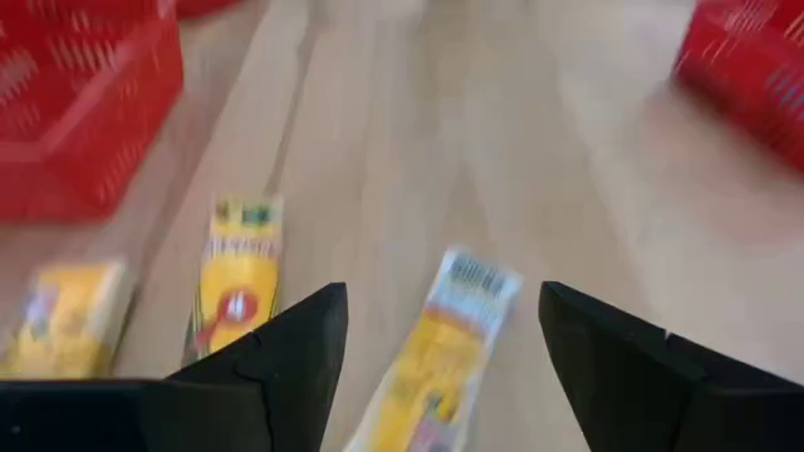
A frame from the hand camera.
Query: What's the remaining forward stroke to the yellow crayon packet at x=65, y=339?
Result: 2.5 centimeters
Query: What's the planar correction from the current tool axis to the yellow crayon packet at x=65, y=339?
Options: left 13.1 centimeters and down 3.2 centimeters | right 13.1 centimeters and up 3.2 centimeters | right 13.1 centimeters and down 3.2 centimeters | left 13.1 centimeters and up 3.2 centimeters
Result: left 13.1 centimeters and down 3.2 centimeters
